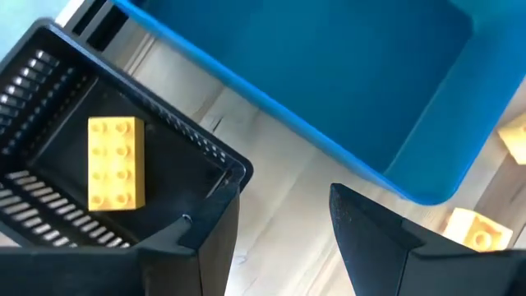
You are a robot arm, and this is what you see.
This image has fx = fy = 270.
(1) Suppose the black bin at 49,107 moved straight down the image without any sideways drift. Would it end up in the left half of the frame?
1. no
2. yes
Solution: 2
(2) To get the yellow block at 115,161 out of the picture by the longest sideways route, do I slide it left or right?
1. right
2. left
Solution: 1
